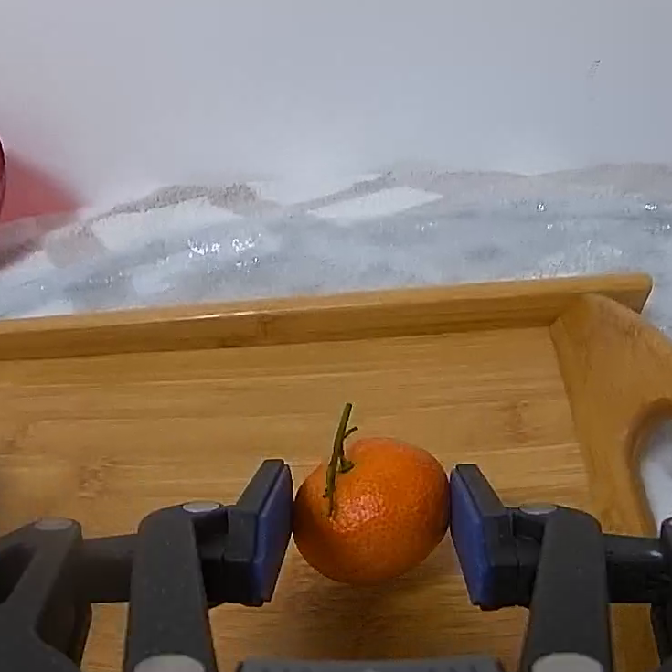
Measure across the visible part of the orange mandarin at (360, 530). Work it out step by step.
True span: about 3.2 cm
Endpoints: (333, 579), (409, 445)
Span in pixels = sqrt((409 - 333)^2 + (579 - 445)^2) = 154 px
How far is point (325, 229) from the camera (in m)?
0.42
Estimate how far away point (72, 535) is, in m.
0.08
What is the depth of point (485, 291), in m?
0.27
